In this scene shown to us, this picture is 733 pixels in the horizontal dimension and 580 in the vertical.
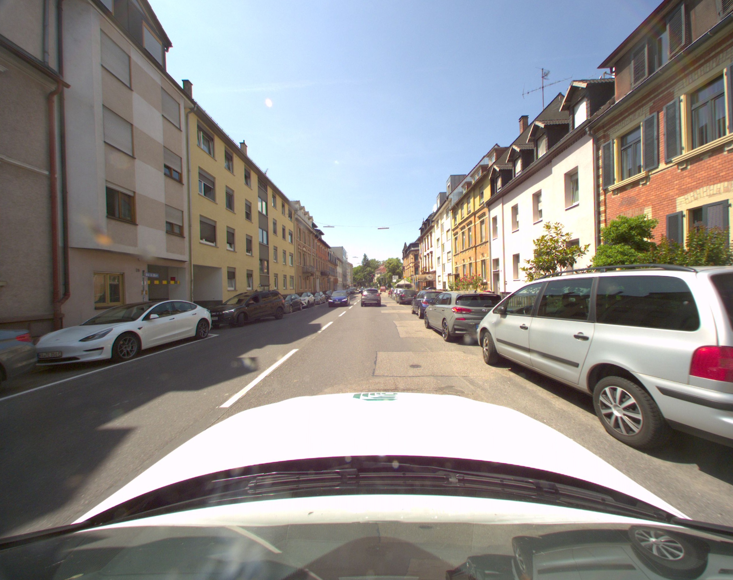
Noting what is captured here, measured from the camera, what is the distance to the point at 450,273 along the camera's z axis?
34241 millimetres

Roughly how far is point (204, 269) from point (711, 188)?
22.7 metres

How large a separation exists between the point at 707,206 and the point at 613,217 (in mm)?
3092

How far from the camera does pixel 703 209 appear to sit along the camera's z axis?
7.41 m

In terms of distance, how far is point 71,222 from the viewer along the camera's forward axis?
9.01 m

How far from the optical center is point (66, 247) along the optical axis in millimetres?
8786

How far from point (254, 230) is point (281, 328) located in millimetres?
14552

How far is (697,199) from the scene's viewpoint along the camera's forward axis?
25.0 ft

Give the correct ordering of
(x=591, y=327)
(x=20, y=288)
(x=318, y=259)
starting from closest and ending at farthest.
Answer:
(x=591, y=327) < (x=20, y=288) < (x=318, y=259)

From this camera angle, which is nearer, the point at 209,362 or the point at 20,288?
the point at 209,362

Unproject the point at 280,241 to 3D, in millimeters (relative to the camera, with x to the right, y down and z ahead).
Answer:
(-9894, -5007, 29692)

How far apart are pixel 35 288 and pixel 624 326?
44.2 ft

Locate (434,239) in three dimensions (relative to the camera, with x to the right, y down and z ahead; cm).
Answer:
(981, -753, 4308)

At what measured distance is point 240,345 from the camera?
804 centimetres

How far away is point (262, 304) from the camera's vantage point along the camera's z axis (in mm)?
14393

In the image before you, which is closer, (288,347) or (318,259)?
(288,347)

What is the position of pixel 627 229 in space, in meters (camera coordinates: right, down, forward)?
(7.48, -1.70, 8.03)

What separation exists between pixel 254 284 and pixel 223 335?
518 inches

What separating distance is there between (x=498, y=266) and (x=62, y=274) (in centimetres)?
2292

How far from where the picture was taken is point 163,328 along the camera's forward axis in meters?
7.86

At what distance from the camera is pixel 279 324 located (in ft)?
43.4

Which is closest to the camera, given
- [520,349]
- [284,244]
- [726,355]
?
[726,355]

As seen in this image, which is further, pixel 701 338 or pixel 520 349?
pixel 520 349
